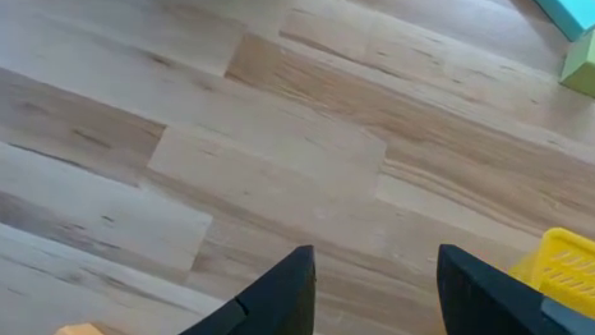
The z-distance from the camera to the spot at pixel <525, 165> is 27 cm.
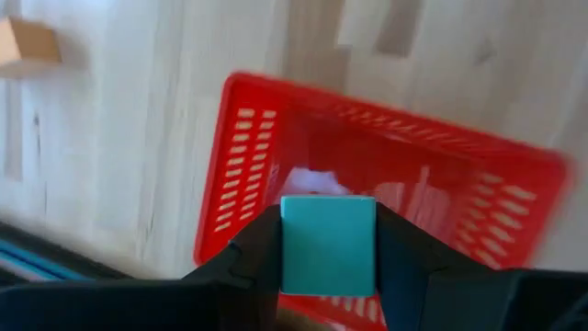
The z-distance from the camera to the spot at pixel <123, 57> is 23 cm.
